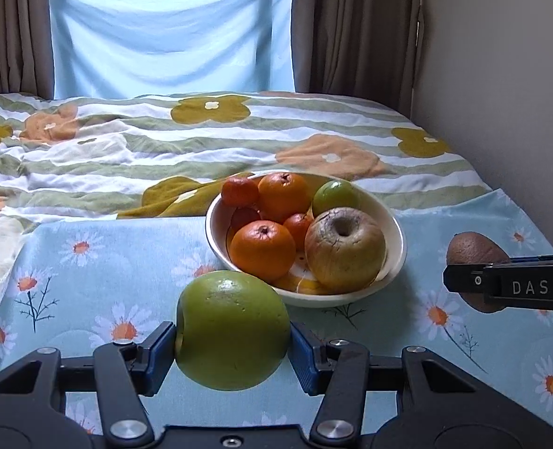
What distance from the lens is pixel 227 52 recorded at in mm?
1453

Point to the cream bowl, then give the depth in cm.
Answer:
[395, 247], 33.8 cm

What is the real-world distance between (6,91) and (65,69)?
0.996 ft

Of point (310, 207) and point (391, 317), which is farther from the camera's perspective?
point (310, 207)

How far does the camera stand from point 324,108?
3.894 feet

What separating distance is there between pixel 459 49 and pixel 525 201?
611 mm

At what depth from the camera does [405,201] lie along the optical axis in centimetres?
78.3

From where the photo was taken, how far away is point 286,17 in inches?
55.22

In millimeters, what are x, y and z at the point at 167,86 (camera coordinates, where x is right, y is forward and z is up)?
(-484, 1469, 647)

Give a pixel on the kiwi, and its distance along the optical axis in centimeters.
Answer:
[472, 249], 21.7 centimeters

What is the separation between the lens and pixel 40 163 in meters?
0.831

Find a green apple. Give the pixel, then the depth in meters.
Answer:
(232, 330), 0.121 meters

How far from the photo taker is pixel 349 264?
0.910 ft

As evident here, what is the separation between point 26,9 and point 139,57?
595 millimetres

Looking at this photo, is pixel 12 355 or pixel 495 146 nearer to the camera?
pixel 12 355

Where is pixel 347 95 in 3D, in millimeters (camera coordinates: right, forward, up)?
(337, 1516, 593)

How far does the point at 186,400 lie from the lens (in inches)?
8.78

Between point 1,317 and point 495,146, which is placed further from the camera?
point 495,146

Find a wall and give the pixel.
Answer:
[519,64]

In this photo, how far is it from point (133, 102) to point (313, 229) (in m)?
1.054

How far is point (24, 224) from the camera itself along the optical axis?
2.083 feet
